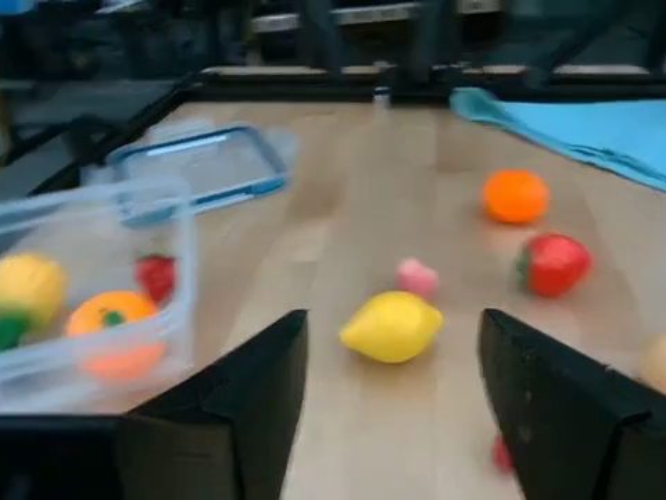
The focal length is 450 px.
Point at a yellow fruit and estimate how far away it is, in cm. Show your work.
Location: (391, 331)
Edges: (370, 357), (414, 296)
Apparent size = √((414 - 370)² + (357 - 296)²) = 75 px
True size ≈ 4.5 cm
Depth = focal length · true size / apparent size = 450 · 4.5 / 75 = 27.0 cm
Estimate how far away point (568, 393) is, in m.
0.068
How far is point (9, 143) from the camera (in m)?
2.488
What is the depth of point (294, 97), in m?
0.668
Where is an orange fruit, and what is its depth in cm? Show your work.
Location: (514, 192)
Edges: (483, 196), (548, 196)
Apparent size = 548 - 483 = 65 px
True size ≈ 5.5 cm
Depth = focal length · true size / apparent size = 450 · 5.5 / 65 = 38.1 cm
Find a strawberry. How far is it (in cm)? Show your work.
Location: (554, 259)
Edges: (539, 293), (567, 237)
Apparent size = √((567 - 539)² + (293 - 237)²) = 63 px
True size ≈ 4.3 cm
Depth = focal length · true size / apparent size = 450 · 4.3 / 63 = 30.7 cm
